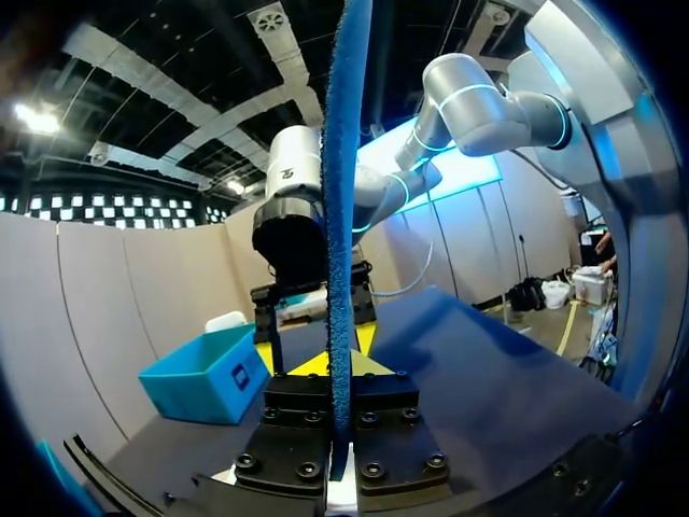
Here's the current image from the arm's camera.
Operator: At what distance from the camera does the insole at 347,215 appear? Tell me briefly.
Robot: The distance from the camera to the insole at 347,215 is 2.3in.
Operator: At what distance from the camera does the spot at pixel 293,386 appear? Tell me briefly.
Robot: The distance from the camera to the spot at pixel 293,386 is 3.0in.
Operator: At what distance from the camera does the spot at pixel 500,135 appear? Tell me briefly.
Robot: The distance from the camera to the spot at pixel 500,135 is 9.6in.
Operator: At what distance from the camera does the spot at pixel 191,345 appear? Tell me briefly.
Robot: The distance from the camera to the spot at pixel 191,345 is 25.1in.
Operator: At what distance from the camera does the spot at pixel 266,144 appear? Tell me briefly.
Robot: The distance from the camera to the spot at pixel 266,144 is 209.1in.
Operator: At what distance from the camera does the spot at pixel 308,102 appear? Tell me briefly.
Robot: The distance from the camera to the spot at pixel 308,102 is 171.0in.
